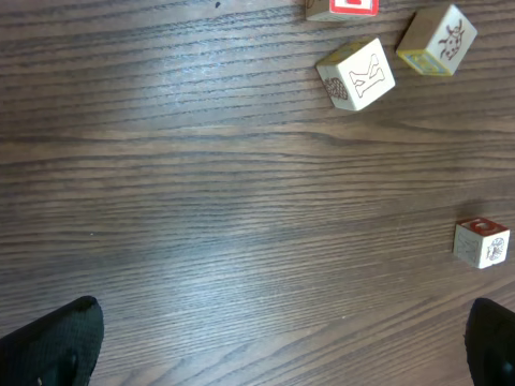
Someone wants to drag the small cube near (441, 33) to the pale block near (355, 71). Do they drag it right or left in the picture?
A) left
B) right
A) left

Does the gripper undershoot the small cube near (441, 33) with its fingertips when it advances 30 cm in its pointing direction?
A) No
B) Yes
A) No

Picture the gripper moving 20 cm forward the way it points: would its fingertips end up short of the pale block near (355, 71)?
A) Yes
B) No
B) No

